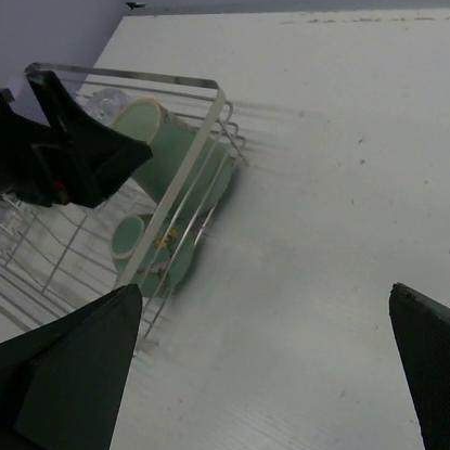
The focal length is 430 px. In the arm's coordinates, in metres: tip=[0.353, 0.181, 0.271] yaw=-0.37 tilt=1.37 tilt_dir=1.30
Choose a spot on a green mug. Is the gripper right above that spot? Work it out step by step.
Green mug: at (145, 121)
Going straight down, the gripper lands at: (398, 379)
Offset right in the picture ~ -0.181 m
Offset up in the picture ~ 0.230 m
Picture right, in the arm's axes = (cos(yaw), sin(yaw)) = (cos(-0.37), sin(-0.37)) = (0.932, -0.362)
Picture up, in the arm's axes = (-sin(yaw), cos(yaw)) = (0.362, 0.932)
Move = offset right * picture right + offset up * picture up = -0.181 * (0.932, -0.362) + 0.230 * (0.362, 0.932) = (-0.085, 0.280) m
Target = tip + move = (0.353, 0.181) + (-0.085, 0.280) = (0.268, 0.461) m
Length of the move = sqrt((-0.085)**2 + 0.280**2) = 0.293 m
Lined up (within 0.02 m)? 0.293 >= 0.02, so no
